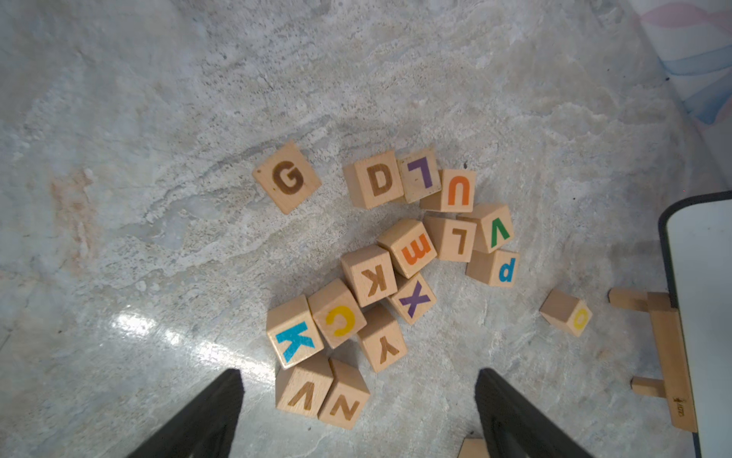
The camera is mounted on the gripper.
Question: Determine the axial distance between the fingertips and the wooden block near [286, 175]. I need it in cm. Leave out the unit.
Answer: 8.7

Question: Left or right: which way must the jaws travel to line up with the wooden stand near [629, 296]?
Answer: right

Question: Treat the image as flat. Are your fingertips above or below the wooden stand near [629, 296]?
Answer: Below.

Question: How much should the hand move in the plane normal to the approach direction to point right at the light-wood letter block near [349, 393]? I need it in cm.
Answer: left 0.8, down 9.3

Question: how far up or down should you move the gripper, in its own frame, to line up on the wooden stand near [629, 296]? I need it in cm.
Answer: down 11.1

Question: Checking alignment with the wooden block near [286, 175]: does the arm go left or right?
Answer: left

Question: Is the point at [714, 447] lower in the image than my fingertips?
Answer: Yes.

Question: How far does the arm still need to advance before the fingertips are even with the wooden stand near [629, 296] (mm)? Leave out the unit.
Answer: 177

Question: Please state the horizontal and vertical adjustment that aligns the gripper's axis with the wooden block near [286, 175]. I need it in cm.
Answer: left 4.4, up 4.8

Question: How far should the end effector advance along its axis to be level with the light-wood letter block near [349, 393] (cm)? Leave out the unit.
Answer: 5.5

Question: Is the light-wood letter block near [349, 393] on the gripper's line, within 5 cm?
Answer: No.

